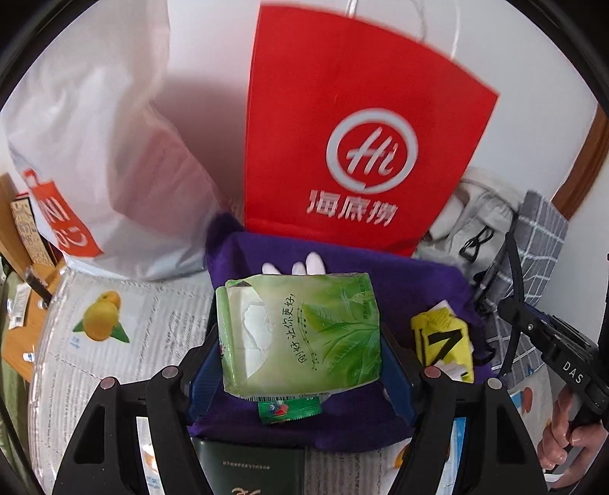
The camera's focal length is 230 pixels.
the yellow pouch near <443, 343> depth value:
21.1 cm
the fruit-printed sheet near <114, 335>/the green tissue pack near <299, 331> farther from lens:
the fruit-printed sheet
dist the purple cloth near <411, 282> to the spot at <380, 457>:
22.5 cm
